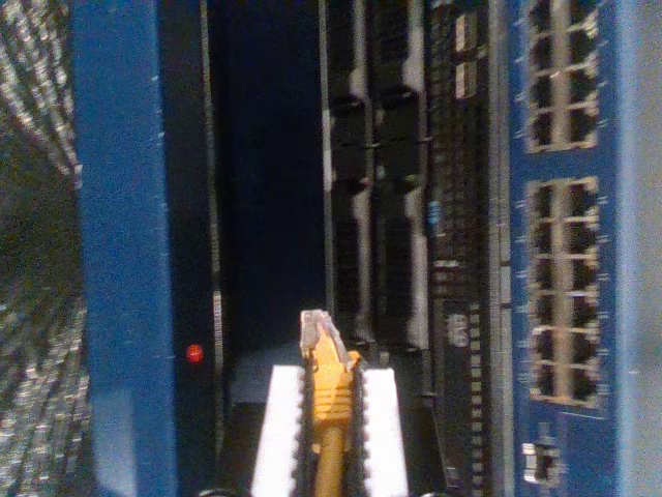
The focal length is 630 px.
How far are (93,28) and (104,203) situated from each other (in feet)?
0.278

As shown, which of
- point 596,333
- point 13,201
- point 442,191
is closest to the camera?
point 596,333

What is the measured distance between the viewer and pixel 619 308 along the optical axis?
0.768ft

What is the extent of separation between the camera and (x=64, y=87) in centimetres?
30.1

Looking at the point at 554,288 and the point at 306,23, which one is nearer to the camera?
the point at 554,288

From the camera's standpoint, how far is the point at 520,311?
257 millimetres

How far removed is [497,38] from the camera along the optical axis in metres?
0.251

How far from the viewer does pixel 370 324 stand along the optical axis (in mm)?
288

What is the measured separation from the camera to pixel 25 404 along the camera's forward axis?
29.3cm

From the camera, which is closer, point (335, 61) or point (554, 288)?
point (554, 288)

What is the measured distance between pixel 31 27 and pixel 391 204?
0.592 ft

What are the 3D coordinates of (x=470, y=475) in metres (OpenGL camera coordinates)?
(0.055, -0.096, -0.265)

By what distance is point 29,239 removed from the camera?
29.3 centimetres

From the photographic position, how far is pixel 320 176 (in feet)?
1.011

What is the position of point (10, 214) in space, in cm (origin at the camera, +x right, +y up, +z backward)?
(-14.7, 1.4, -28.6)

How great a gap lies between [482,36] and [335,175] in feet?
0.293

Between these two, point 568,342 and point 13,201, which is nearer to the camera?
point 568,342

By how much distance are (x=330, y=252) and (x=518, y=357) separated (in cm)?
9.8

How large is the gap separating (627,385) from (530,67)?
5.00 inches

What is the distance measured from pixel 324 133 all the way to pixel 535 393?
15.0 cm

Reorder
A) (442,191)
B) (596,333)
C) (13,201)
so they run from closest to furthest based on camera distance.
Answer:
1. (596,333)
2. (442,191)
3. (13,201)

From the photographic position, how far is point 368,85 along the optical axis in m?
0.283

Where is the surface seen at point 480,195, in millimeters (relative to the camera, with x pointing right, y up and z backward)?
(57, 21, -254)
